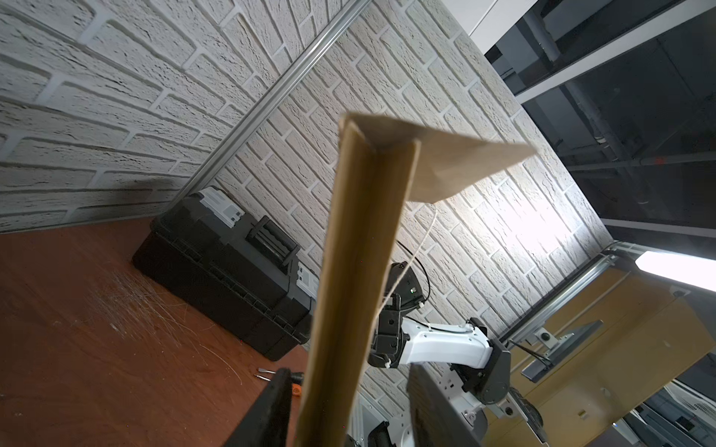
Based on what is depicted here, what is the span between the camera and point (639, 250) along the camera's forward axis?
0.730 meters

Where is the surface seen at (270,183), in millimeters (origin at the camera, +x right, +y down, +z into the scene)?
(-250, -133, 765)

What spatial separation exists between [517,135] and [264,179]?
0.759 m

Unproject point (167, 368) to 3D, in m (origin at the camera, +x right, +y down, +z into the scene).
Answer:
(-0.313, 0.219, 0.425)

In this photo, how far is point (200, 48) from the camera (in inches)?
17.13

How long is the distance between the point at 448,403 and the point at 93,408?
0.470 m

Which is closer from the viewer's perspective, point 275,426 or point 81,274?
point 275,426

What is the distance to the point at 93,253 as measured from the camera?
0.467 m

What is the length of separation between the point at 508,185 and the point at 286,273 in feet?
2.259

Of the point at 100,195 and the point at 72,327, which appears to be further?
the point at 100,195

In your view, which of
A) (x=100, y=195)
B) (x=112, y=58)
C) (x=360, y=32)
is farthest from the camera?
(x=360, y=32)

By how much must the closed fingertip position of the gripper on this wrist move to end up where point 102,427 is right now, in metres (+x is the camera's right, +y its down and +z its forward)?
(-0.317, 0.183, 0.222)

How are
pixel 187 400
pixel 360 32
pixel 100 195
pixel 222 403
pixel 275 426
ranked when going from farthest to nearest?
1. pixel 360 32
2. pixel 100 195
3. pixel 222 403
4. pixel 187 400
5. pixel 275 426

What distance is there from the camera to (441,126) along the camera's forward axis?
0.733 m

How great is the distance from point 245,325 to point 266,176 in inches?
15.81

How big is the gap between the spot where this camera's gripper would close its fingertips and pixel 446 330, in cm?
44.3

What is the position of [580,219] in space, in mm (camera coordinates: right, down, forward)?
(710, -33, 780)

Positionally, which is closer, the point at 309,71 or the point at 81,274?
the point at 81,274

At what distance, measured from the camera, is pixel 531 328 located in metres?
0.830

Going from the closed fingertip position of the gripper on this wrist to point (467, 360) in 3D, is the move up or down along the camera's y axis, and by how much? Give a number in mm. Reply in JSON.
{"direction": "down", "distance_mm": 179}

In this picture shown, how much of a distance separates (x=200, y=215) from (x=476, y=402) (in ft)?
2.140

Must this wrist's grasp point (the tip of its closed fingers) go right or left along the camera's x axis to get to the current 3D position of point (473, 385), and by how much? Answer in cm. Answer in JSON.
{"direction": "right", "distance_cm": 23.3}

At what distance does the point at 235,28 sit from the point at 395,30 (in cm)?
44.0

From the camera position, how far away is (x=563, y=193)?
2.511 feet

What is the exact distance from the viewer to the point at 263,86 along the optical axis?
666 millimetres

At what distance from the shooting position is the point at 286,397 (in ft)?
0.276

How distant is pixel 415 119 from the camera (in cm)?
73.1
